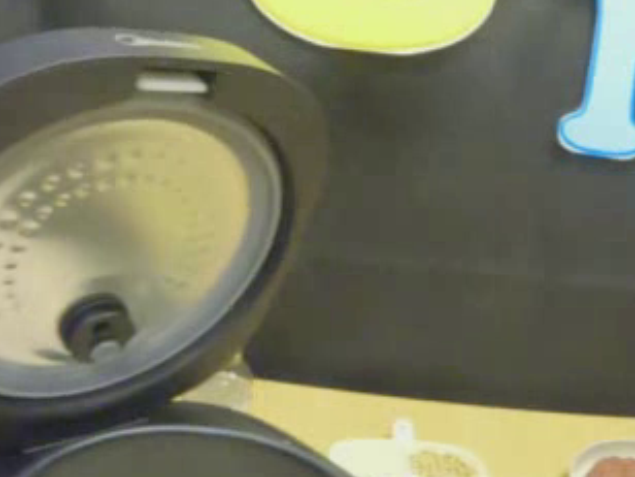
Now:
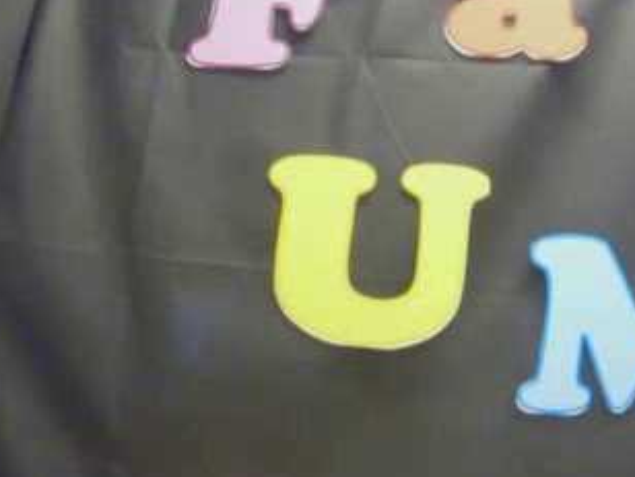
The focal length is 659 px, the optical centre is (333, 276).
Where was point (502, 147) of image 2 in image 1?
out of view
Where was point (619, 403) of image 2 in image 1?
out of view
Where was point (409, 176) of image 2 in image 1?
out of view
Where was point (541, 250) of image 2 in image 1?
out of view
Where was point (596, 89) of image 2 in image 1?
out of view
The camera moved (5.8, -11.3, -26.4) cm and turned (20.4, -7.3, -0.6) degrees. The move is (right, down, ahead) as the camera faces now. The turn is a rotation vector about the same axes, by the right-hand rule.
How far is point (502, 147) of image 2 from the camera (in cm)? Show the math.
Same point in image 1: out of view, so can't triangulate
Estimated depth: about 94.8 cm
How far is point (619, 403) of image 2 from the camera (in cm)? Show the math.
Same point in image 1: out of view, so can't triangulate
Estimated depth: about 87.8 cm
